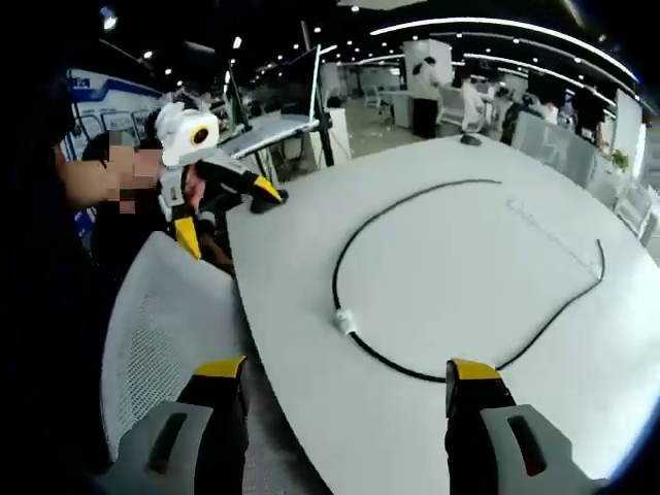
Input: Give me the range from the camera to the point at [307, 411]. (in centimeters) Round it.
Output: ~19 centimeters
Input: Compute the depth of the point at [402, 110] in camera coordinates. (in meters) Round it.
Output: ~3.36 meters
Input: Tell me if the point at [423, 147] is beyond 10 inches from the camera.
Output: Yep
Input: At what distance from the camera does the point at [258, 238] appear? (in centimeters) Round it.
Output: ~40 centimeters
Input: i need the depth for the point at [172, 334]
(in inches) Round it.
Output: ~8 inches
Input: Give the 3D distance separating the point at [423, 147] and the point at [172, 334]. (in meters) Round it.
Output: ~0.82 meters
